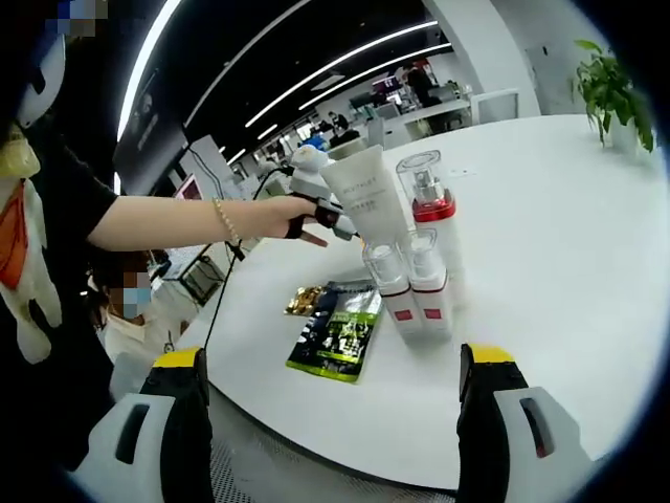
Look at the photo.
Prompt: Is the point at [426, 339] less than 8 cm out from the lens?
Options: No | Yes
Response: No

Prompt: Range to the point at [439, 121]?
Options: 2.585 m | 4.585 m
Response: 2.585 m

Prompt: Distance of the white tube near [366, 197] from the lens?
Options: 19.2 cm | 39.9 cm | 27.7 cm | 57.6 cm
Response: 19.2 cm

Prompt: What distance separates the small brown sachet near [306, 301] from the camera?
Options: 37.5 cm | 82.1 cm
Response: 37.5 cm

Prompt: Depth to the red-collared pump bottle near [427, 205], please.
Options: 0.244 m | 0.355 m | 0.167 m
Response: 0.167 m

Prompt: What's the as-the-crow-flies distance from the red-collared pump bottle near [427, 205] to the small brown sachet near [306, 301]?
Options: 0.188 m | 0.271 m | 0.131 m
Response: 0.271 m

